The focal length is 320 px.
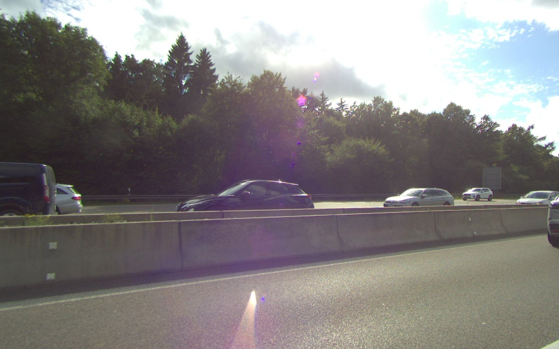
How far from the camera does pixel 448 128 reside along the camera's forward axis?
74746 mm

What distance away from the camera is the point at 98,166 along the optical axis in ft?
98.4

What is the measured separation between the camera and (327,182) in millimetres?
43202

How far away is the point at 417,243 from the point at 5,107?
3320 centimetres

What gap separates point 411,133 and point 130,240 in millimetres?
68315

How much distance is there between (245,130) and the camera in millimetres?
34641

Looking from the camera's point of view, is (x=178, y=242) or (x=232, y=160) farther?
(x=232, y=160)

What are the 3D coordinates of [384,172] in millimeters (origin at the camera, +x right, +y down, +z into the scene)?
(15758, -341, 48378)

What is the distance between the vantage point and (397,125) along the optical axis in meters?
62.5

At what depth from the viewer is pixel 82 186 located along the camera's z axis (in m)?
13.9

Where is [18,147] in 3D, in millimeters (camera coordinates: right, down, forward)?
(-22388, -2248, 28424)

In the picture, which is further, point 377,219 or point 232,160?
point 232,160

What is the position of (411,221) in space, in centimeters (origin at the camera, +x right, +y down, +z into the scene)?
(356, 123, 867)

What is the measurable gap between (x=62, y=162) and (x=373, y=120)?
50823 millimetres

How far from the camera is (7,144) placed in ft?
91.0

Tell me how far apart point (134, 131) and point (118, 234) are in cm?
2743

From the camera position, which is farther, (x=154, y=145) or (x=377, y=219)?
(x=154, y=145)

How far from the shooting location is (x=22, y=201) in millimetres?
9593

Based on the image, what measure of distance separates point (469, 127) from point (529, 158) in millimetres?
18069

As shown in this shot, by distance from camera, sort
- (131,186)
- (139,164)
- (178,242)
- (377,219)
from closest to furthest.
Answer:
(178,242) → (377,219) → (131,186) → (139,164)

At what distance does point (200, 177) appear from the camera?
34885mm

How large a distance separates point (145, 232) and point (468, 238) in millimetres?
8482

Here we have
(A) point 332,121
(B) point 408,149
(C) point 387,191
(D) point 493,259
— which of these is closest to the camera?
(D) point 493,259
